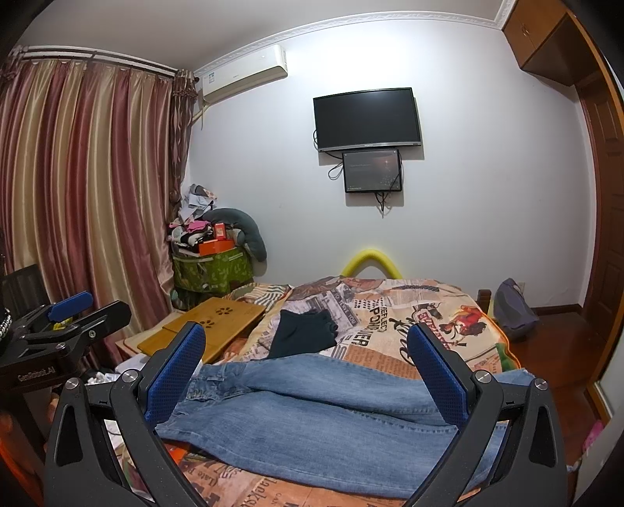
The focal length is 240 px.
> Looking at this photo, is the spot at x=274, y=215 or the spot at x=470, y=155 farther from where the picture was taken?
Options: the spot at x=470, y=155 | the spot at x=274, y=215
the spot at x=274, y=215
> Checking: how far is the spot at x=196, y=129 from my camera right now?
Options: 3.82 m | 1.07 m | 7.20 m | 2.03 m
2.03 m
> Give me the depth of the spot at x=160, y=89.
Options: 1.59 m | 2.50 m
1.59 m
